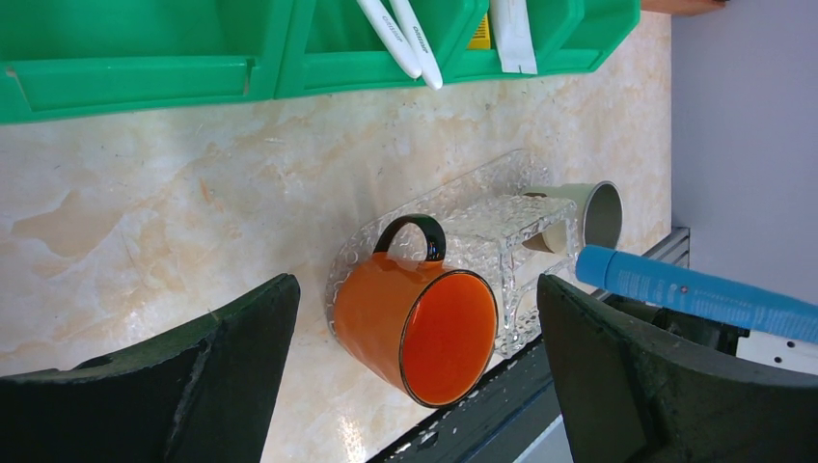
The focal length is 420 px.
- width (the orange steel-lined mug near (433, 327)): 0.112 meters
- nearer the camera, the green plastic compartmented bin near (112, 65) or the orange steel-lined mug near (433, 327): the green plastic compartmented bin
